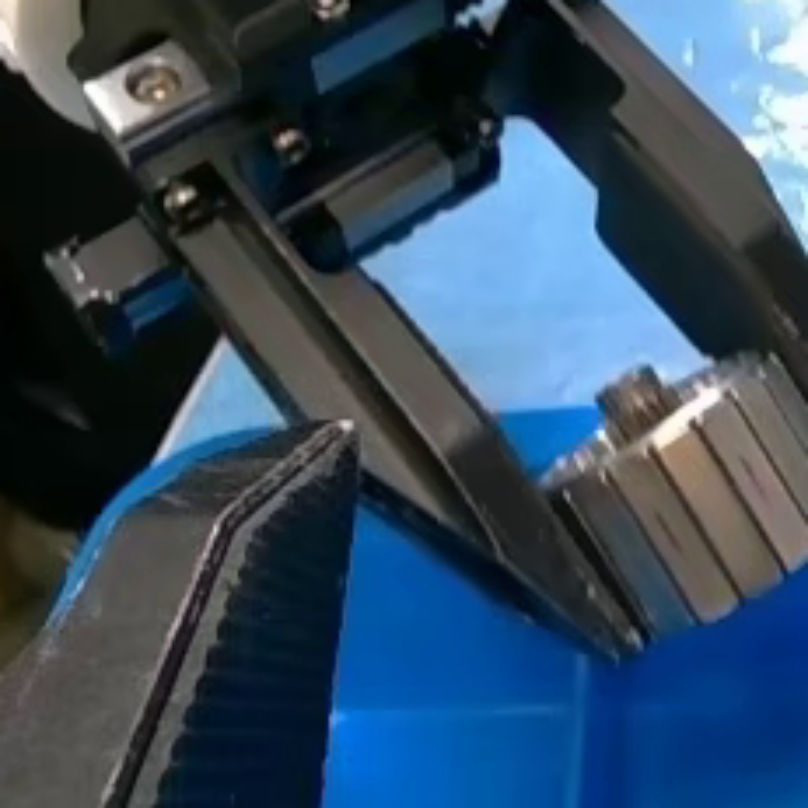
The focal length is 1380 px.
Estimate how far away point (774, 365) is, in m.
0.156
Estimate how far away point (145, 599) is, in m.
0.073
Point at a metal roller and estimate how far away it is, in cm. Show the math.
Location: (711, 484)
Edges: (593, 555), (805, 406)
Apparent size = √((805 − 593)² + (555 − 406)²) = 259 px
Physical size ≈ 2.9 cm
Distance from the camera = focal length × physical size ÷ apparent size = 1380 × 2.9 ÷ 259 = 15.5 cm
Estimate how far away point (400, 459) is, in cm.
14.6
